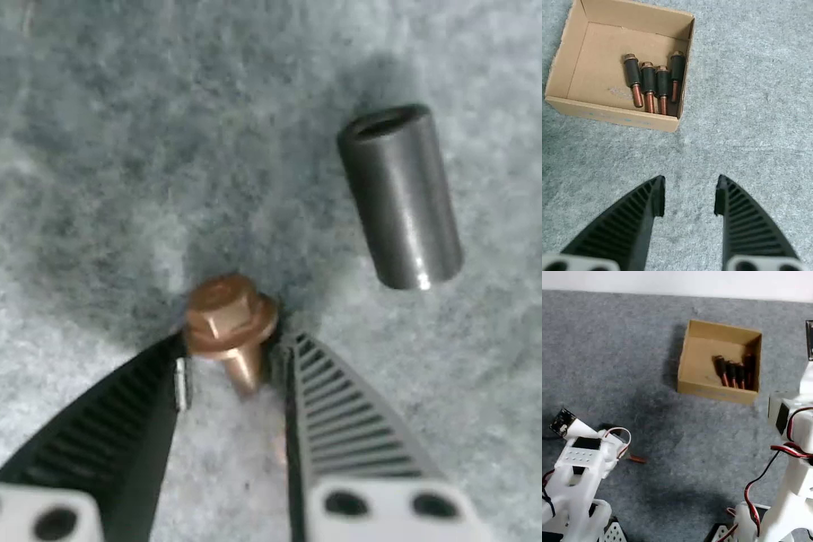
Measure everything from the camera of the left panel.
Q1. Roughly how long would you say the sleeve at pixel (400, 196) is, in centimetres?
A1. 4.0

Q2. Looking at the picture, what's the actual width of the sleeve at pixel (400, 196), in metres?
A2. 0.018

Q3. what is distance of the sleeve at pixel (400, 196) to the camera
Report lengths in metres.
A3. 0.104

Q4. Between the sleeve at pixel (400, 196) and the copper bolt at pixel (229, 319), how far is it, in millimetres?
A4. 43

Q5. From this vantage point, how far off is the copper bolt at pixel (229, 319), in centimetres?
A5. 10.8

